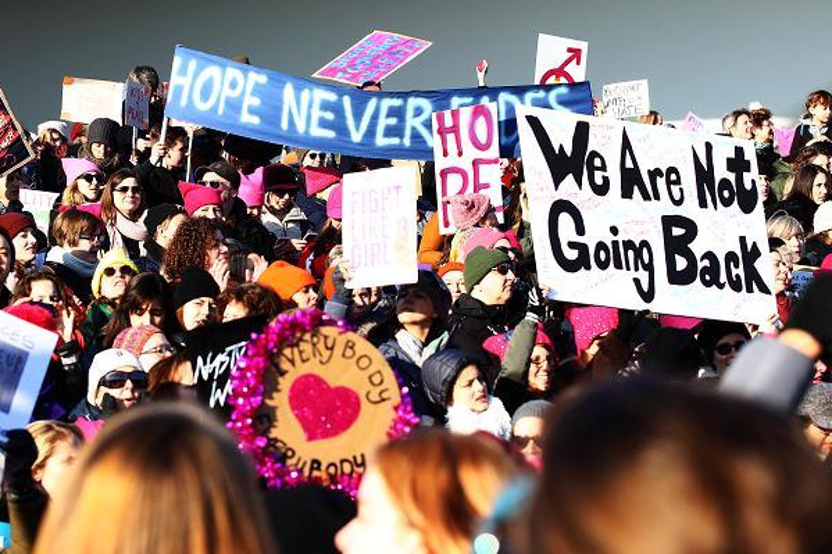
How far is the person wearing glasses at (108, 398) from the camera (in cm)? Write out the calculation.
Endpoints: (70, 415), (140, 361)
Actual span ≈ 31.5 cm
Span in pixels = sqrt((140 - 70)^2 + (415 - 361)^2) = 88 px
Focal length ≈ 3150 px
Depth = focal length * actual span / span in pixels = 3150 * 31.5 / 88 = 1127.6 cm
